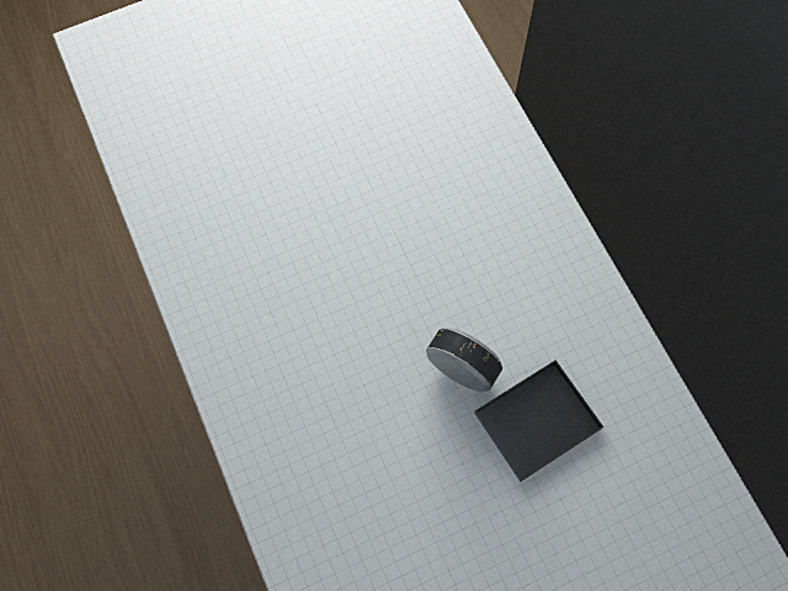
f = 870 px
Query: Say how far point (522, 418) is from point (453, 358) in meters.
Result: 0.12 meters
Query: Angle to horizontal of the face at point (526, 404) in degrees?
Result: 0 deg
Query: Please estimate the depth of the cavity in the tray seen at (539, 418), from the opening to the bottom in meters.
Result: 0.01 meters
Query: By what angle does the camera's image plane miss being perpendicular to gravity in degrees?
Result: 20 deg
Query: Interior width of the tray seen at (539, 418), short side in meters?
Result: 0.09 meters
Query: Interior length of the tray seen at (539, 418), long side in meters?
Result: 0.11 meters
